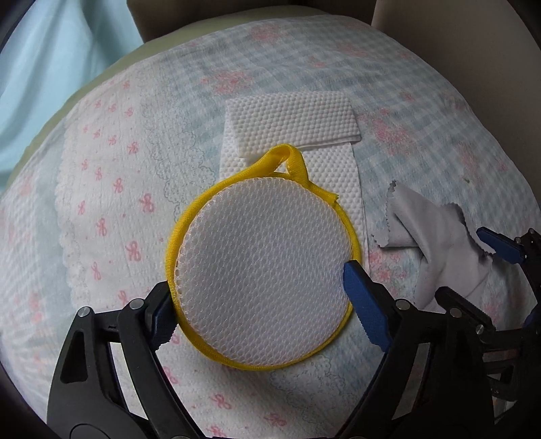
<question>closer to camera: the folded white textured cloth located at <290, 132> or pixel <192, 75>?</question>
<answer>the folded white textured cloth located at <290, 132></answer>
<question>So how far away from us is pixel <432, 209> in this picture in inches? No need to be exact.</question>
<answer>5 inches</answer>
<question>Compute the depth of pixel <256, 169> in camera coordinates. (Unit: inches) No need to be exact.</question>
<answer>4 inches</answer>
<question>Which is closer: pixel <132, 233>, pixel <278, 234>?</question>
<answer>pixel <278, 234></answer>
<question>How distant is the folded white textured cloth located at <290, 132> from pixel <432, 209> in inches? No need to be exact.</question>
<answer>5 inches</answer>
